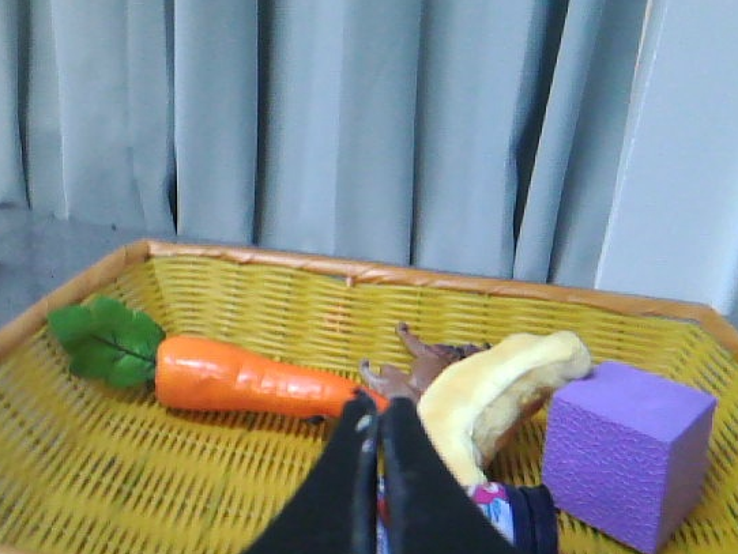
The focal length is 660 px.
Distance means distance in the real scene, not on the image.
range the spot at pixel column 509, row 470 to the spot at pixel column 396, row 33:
40 centimetres.
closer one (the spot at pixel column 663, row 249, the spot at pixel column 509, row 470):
The spot at pixel column 509, row 470.
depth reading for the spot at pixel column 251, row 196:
67 centimetres.
